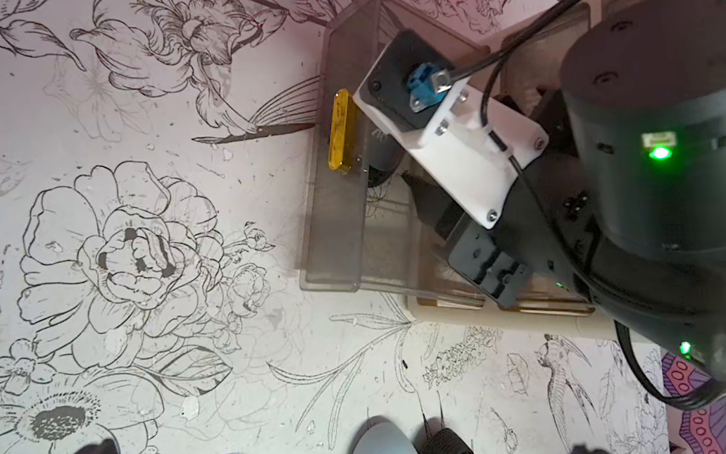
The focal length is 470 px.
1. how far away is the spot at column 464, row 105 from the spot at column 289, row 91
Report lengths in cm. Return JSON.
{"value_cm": 15}
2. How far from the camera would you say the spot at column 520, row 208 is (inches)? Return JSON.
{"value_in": 9}
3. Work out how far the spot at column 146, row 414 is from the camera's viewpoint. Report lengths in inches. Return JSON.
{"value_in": 10}
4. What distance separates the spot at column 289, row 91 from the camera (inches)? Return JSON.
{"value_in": 13}
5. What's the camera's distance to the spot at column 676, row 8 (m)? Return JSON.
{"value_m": 0.15}
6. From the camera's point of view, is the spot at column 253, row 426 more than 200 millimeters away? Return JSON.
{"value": true}
